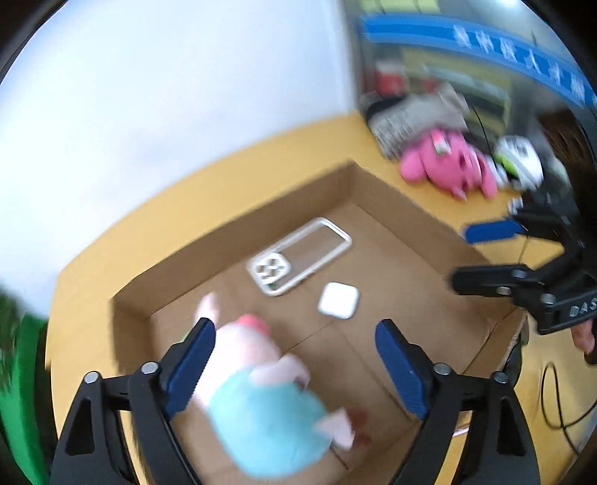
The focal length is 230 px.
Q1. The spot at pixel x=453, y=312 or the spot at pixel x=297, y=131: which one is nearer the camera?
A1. the spot at pixel x=453, y=312

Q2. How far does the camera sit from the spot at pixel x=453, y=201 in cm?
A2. 38.2 centimetres

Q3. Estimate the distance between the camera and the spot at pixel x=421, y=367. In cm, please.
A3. 6.9 centimetres

